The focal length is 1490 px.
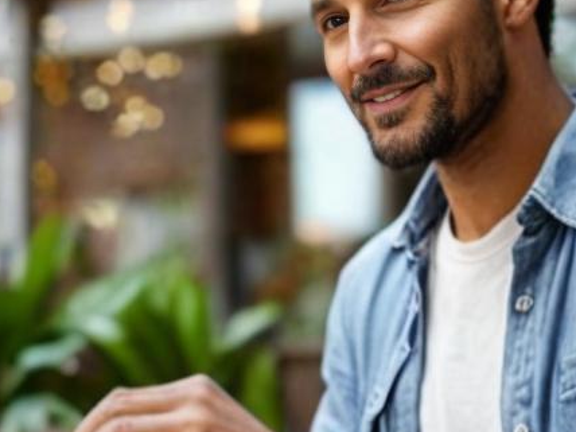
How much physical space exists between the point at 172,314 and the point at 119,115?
2.97 metres

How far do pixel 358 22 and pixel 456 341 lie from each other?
14.5 inches

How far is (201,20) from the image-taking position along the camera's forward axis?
7132 mm

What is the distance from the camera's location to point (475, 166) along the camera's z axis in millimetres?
1634

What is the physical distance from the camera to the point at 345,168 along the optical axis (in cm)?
713

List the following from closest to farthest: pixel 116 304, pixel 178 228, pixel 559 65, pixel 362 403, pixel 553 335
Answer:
pixel 553 335
pixel 362 403
pixel 116 304
pixel 559 65
pixel 178 228

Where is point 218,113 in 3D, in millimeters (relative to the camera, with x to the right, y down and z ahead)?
(-349, -515, 7514)

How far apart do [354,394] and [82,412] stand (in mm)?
3027

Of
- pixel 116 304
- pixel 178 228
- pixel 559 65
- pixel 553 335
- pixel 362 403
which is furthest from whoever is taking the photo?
pixel 178 228

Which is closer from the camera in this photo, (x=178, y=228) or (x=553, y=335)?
(x=553, y=335)

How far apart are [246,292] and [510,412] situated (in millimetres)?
5893

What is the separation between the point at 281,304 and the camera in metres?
7.16

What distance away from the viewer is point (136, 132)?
773cm

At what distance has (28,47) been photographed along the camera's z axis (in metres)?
7.43

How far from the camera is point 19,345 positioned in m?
4.72

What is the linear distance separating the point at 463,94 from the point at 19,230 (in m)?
5.81

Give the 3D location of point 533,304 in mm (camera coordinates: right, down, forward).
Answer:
(241, 88, 1501)

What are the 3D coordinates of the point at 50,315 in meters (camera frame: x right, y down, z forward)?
(-0.80, 0.34, 4.99)

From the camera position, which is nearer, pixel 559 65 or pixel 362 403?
pixel 362 403

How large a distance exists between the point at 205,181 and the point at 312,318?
102 cm

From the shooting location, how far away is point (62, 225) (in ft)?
16.7

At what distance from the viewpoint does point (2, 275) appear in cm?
582
